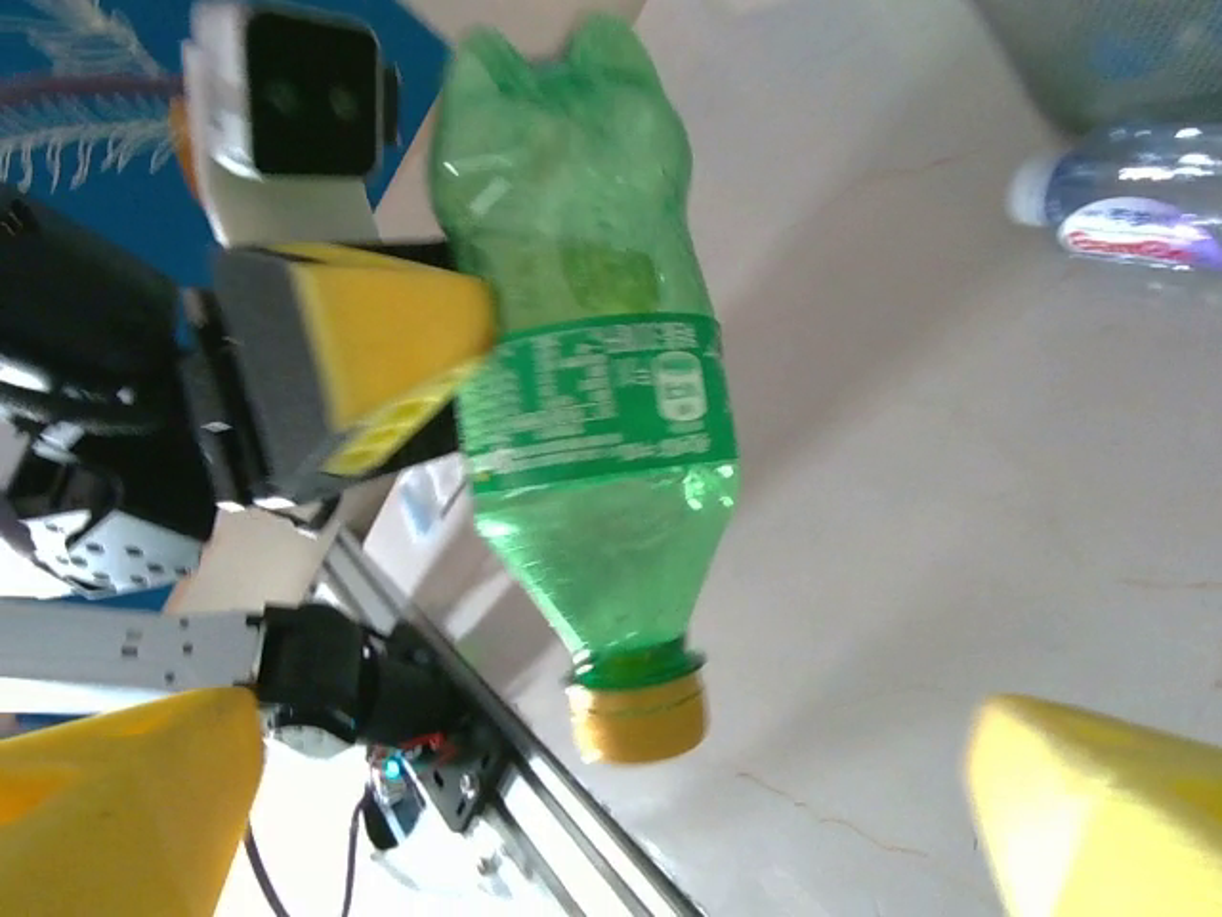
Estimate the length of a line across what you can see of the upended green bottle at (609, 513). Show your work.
Real size: about 14.9 cm
Edge pixels: (543, 64), (646, 761)
Size in the image = sqrt((646 - 543)^2 + (761 - 64)^2) = 705 px
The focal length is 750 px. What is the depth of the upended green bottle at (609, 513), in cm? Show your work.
Depth = focal length * real size / size in the image = 750 * 14.9 / 705 = 15.9 cm
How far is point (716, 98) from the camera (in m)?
0.624
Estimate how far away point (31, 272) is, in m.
0.217
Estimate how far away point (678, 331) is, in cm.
15.5
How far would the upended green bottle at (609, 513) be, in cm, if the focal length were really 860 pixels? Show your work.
Depth = focal length * real size / size in the image = 860 * 14.9 / 705 = 18.2 cm
